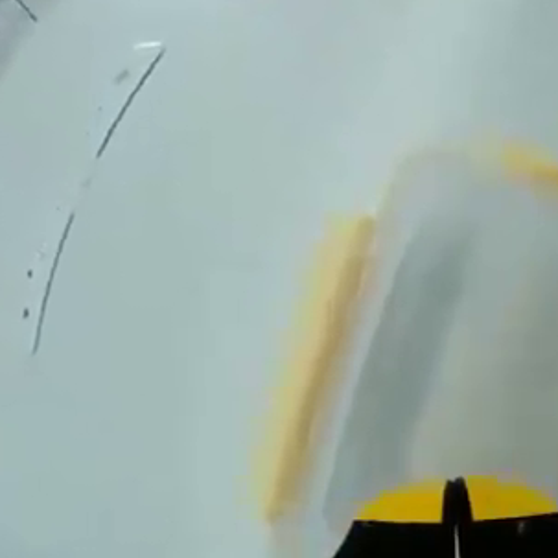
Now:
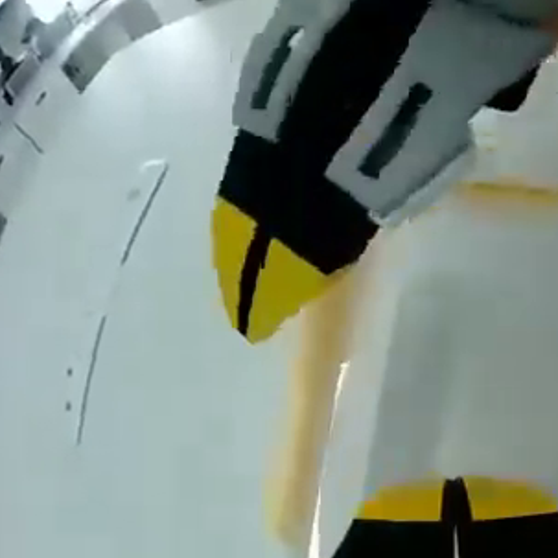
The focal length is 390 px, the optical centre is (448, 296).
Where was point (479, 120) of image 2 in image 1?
[532, 70]
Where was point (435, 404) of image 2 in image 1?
[436, 375]
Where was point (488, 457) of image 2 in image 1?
[481, 438]
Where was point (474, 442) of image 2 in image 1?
[469, 421]
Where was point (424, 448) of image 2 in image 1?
[417, 419]
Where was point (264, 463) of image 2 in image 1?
[239, 410]
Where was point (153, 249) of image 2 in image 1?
[135, 143]
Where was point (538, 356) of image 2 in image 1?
[549, 344]
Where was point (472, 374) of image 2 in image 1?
[480, 351]
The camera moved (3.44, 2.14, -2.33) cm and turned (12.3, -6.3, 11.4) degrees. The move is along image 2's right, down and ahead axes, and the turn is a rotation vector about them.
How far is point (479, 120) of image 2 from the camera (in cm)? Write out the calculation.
Same point in image 1: (532, 70)
Lens distortion: too large to triangulate
Depth ≈ 28.3 cm
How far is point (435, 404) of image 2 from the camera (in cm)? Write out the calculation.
Same point in image 1: (436, 375)
Lens distortion: small
With the camera's turn undone = (436, 375) rotated by (-12.3, 6.3, -11.4) degrees = (505, 464)
Shift in x = 505 − 435 = 70 px
Pixels from centre = 505 − 448 = 57 px
Depth = (focal length × move right − pixels from centre × move ahead) / shift = (390 × 3.44 − 57 × (-2.33)) / 70 = (1341.6 − (-132.81)) / 70 = 1474.41 / 70 = 21.1 cm
